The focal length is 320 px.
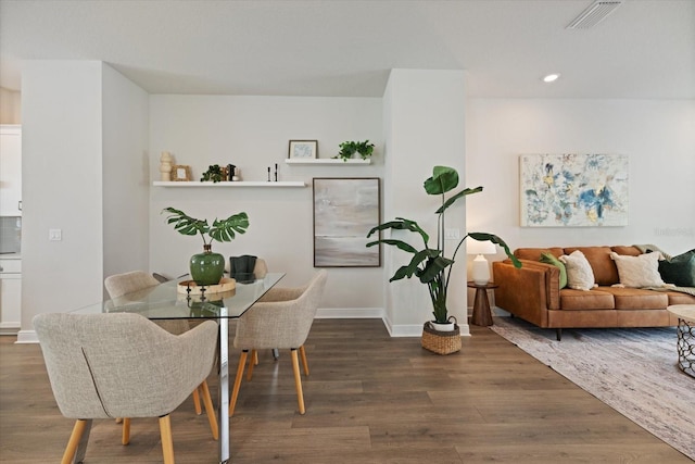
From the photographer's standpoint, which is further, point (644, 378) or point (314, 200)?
point (314, 200)

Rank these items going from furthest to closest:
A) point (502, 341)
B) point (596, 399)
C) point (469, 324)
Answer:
point (469, 324)
point (502, 341)
point (596, 399)

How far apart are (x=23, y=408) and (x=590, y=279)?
512 centimetres

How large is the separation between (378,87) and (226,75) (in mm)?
1833

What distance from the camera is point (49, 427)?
1912 millimetres

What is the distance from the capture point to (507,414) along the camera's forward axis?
2035mm

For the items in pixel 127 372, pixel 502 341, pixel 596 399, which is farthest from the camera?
pixel 502 341

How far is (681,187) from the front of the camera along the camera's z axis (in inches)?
175

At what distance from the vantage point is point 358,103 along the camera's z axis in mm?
4316

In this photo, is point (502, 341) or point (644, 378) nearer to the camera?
point (644, 378)

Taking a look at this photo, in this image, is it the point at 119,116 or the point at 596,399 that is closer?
the point at 596,399

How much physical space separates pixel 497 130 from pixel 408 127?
1.68m

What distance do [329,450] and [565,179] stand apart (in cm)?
448

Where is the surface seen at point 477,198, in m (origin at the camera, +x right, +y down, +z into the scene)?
(1.80, -0.47, 4.38)

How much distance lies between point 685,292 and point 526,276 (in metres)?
1.59

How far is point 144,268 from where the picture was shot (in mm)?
4047

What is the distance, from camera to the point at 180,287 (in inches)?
82.6

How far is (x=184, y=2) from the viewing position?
2506mm

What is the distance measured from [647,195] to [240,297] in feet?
18.2

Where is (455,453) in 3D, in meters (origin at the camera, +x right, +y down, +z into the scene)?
(0.58, 1.18, 1.68)

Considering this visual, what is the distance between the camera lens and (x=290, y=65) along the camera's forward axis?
11.4ft

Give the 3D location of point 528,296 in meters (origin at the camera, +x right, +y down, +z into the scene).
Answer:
(2.03, 0.72, 3.54)

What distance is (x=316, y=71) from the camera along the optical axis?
3.58 metres
